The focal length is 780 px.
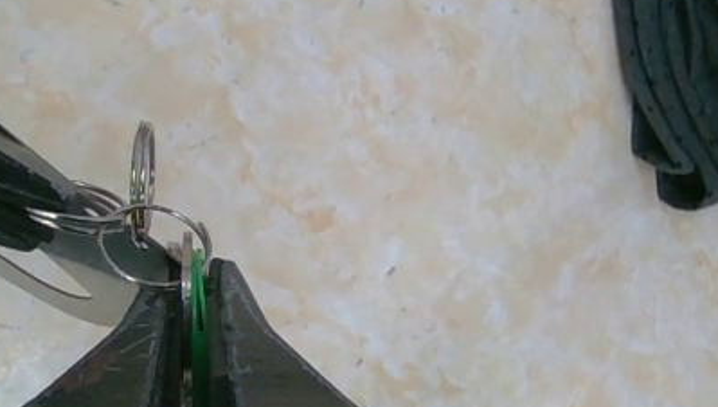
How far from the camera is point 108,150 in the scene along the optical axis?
0.381 metres

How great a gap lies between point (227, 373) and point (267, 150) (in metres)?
0.343

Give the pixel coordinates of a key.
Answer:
(198, 350)

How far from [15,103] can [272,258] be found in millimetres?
162

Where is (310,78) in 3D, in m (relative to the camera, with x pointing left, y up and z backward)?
(0.028, 0.070, -0.437)

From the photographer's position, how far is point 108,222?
0.127m

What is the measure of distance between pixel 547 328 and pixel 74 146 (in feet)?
1.084

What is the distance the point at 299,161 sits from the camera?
43.7 cm

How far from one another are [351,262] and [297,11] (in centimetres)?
14.6

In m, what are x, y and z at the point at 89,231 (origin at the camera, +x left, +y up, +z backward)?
(0.045, -0.005, -0.125)

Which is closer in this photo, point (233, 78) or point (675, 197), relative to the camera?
point (233, 78)

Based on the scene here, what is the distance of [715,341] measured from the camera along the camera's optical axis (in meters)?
0.626

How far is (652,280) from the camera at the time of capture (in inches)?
23.13

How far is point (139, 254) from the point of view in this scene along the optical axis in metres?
0.133

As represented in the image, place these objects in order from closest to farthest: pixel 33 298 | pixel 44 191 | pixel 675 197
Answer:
pixel 44 191, pixel 33 298, pixel 675 197

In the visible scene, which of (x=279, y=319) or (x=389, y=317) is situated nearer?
(x=279, y=319)

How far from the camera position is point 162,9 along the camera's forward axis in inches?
15.31

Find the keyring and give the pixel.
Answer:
[143, 161]

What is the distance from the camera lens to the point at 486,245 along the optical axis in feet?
1.673
